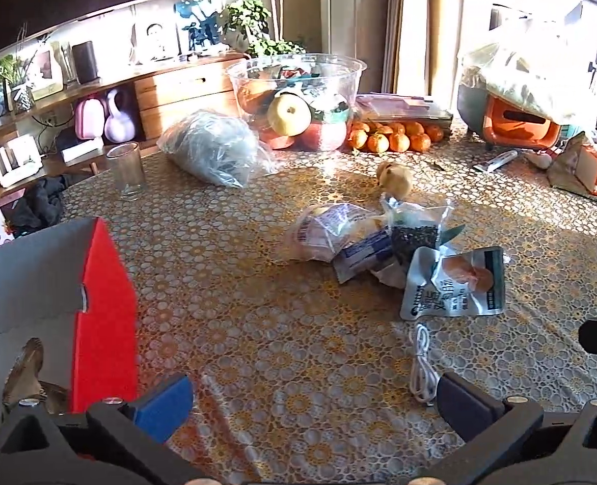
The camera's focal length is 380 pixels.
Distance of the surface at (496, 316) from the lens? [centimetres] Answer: 34.6 centimetres.
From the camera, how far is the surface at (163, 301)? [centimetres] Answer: 38.6 centimetres.
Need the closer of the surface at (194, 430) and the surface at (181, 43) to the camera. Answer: The surface at (194, 430).
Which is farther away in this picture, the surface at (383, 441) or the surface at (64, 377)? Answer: The surface at (64, 377).
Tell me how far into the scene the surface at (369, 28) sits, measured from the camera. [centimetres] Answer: 155.6 centimetres.
